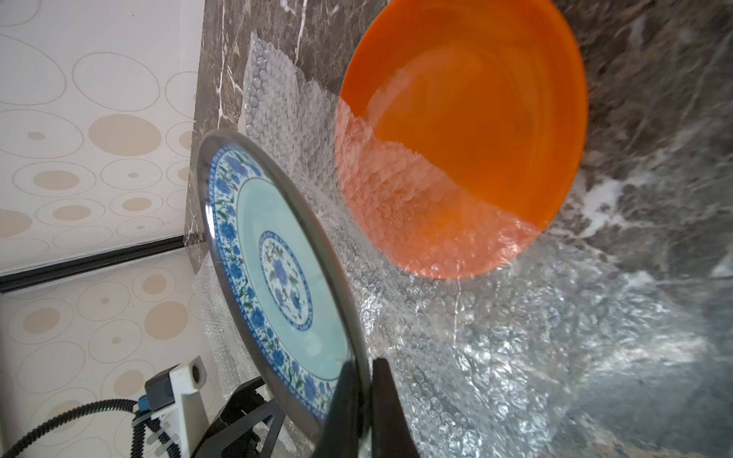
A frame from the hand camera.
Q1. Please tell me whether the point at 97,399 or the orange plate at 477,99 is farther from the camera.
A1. the point at 97,399

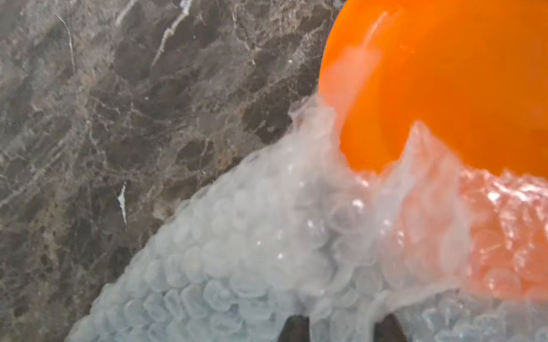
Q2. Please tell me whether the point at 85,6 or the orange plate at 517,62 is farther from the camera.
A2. the point at 85,6

